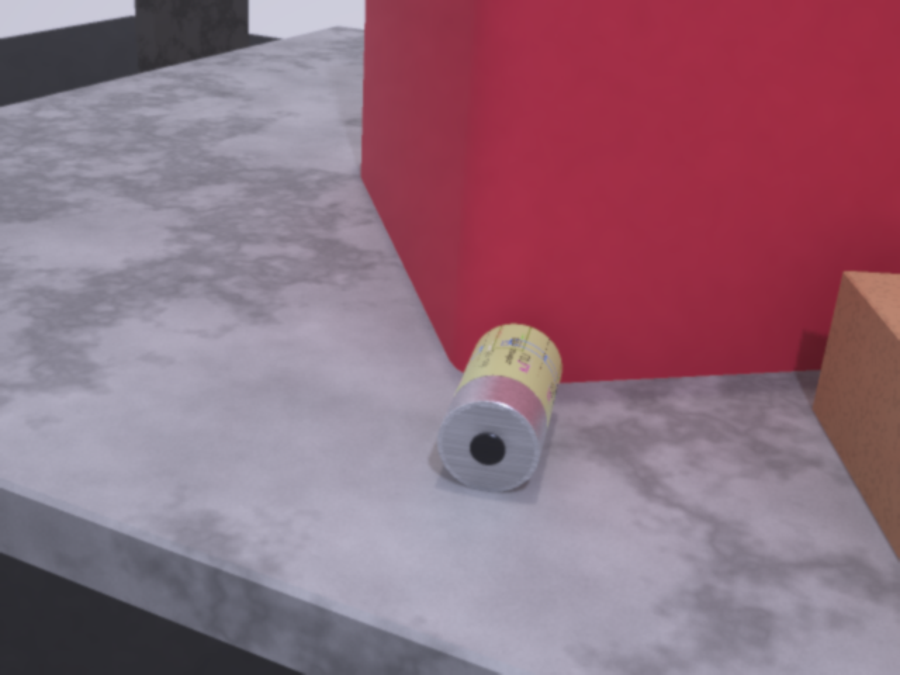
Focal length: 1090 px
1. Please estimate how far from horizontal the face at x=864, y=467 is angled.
90 degrees
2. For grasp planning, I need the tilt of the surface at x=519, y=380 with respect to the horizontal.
21 degrees
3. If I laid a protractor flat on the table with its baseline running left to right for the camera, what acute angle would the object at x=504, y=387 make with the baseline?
78 degrees
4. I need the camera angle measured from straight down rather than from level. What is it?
65 degrees
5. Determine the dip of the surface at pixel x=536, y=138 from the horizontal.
90 degrees
